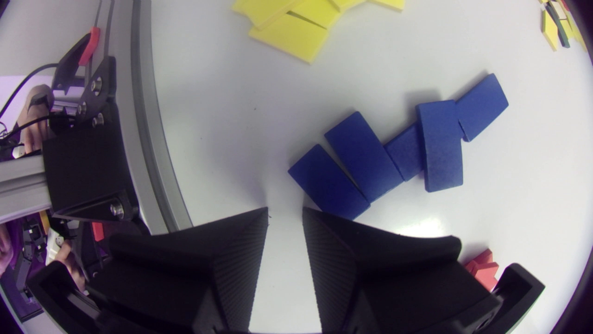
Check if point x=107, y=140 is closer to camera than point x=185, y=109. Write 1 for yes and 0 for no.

1

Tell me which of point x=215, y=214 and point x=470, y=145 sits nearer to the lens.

Point x=470, y=145

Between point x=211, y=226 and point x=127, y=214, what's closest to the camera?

Point x=211, y=226

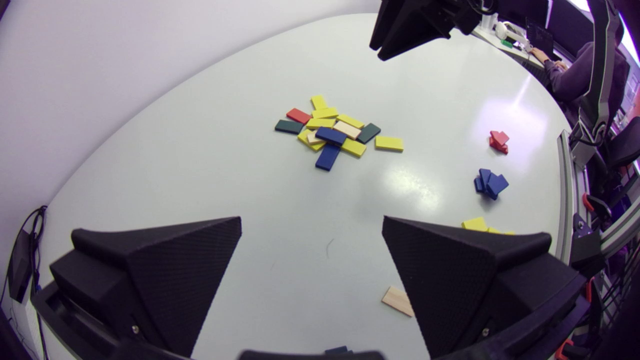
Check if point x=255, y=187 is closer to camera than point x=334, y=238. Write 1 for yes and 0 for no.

0

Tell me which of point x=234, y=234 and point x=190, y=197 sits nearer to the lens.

Point x=234, y=234

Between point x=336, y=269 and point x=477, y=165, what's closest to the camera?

Point x=336, y=269

